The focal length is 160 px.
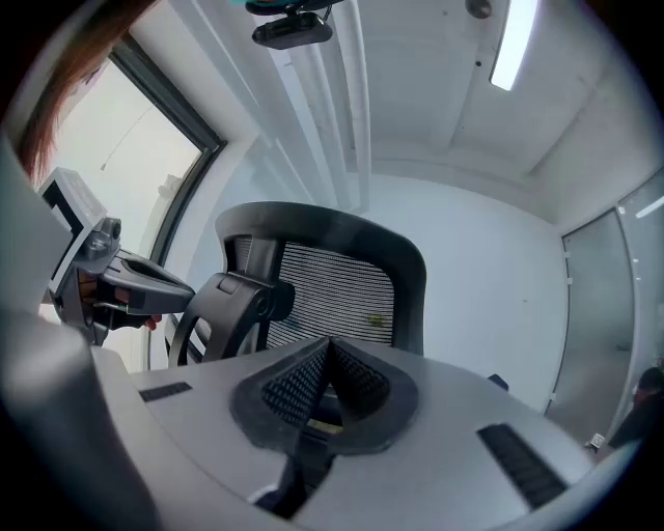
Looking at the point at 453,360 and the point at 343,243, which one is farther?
the point at 453,360

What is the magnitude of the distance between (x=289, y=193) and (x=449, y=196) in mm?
1555

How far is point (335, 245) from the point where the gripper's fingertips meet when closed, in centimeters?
7.2

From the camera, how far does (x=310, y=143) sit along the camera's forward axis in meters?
0.718

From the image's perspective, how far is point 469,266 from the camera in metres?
1.077

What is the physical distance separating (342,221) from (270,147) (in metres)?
0.937

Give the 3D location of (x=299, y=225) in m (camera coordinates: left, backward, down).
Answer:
(0.027, -0.123, -0.032)

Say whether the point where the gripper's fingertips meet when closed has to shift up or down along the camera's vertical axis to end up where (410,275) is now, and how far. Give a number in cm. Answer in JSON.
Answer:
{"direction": "up", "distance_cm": 4.4}

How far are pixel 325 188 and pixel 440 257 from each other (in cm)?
108.6

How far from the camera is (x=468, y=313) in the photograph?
0.972 m

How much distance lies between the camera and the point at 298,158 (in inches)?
32.69

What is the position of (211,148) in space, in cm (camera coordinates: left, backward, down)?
(69.4, -63.1, -66.2)

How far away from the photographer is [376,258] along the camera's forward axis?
4.93 inches

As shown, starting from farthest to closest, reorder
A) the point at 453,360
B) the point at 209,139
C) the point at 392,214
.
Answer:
the point at 392,214 > the point at 453,360 > the point at 209,139

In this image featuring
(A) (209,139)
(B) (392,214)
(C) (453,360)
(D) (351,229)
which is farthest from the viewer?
(B) (392,214)

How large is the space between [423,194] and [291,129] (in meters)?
1.378

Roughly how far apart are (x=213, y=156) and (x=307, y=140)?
0.543 metres

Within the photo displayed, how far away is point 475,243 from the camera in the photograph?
111.7 centimetres

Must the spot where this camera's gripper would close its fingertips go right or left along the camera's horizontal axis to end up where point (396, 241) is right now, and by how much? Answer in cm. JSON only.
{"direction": "right", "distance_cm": 5.8}

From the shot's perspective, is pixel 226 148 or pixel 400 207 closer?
pixel 226 148

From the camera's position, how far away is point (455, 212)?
1259 mm

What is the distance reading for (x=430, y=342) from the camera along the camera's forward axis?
3.272ft

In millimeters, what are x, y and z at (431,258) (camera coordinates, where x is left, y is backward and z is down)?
(-819, -1188, -53)

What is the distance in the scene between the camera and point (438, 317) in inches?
40.75

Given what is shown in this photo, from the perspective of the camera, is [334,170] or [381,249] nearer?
[381,249]

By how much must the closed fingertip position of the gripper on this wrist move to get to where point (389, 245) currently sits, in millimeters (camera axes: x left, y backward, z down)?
(-52, -14, -69)

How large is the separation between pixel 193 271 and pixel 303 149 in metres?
0.825
